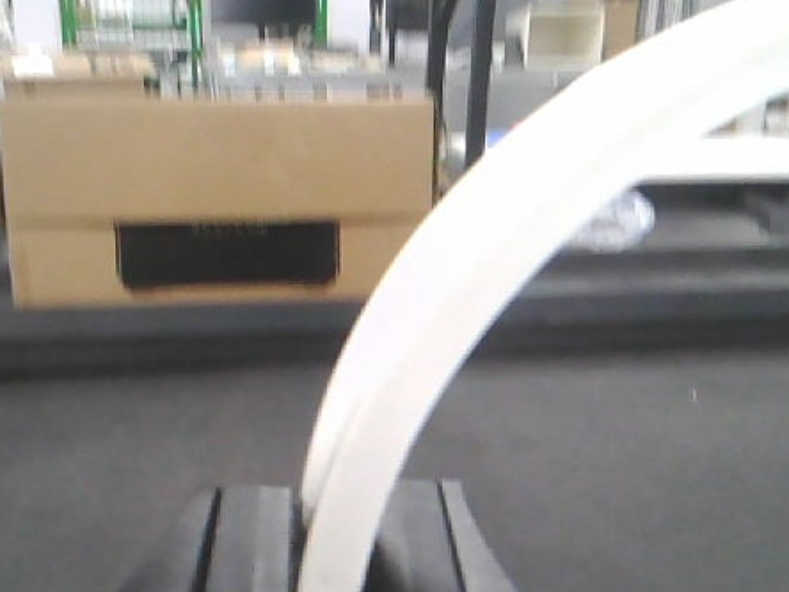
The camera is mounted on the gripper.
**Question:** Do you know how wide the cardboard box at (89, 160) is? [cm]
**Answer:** approx. 12.5 cm

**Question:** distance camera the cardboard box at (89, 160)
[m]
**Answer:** approx. 0.916 m

